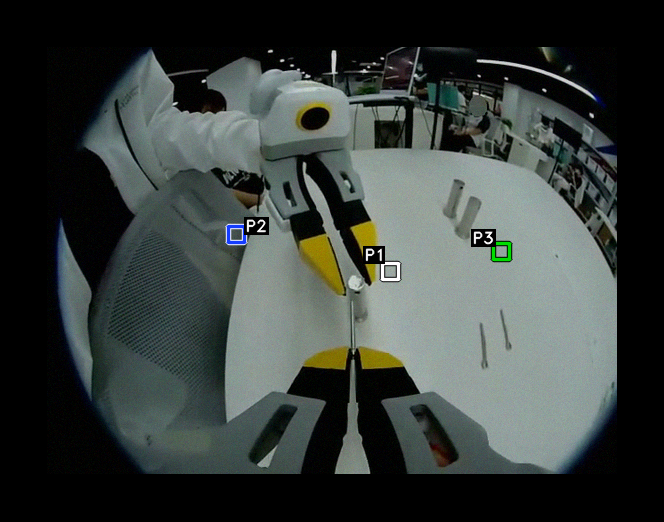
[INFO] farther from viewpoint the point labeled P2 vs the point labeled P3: point labeled P2
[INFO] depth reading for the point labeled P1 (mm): 219
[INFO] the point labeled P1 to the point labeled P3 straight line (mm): 195
